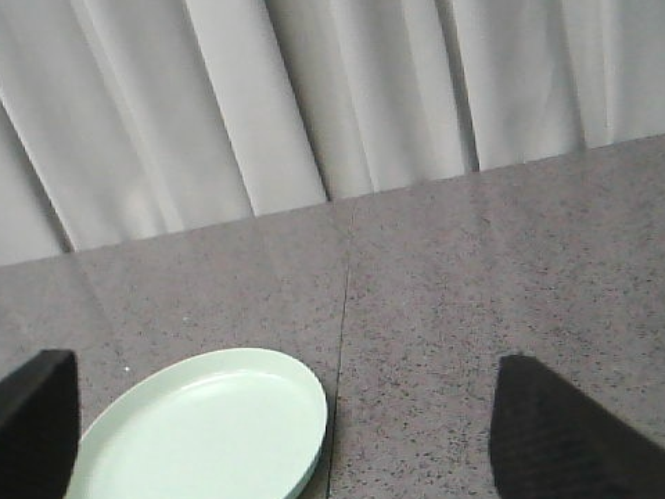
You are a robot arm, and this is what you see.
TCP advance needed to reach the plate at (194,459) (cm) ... 28.2
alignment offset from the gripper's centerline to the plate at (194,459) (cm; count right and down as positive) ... -6.4, 24.6
